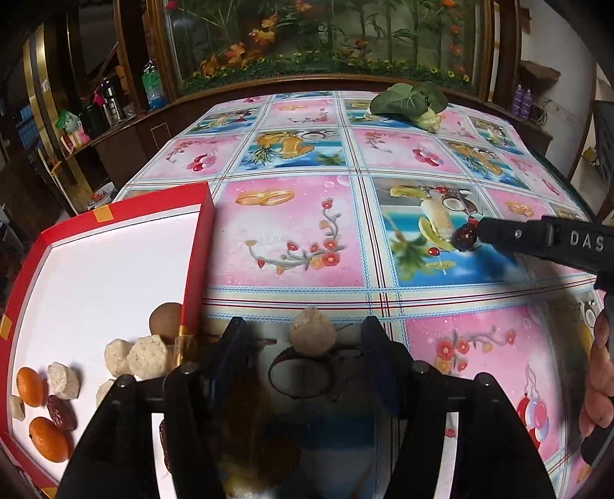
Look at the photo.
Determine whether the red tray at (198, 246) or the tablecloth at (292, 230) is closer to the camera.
the red tray
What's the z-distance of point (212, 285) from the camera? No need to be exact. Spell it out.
fifteen centimetres
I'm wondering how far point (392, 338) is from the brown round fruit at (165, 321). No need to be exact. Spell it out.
twelve centimetres
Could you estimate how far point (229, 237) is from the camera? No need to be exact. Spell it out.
eighteen centimetres
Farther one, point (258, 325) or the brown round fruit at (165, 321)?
point (258, 325)
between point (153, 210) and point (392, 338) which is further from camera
point (153, 210)
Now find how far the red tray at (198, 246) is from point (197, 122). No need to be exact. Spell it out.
forty centimetres
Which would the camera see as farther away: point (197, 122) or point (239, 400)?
point (197, 122)
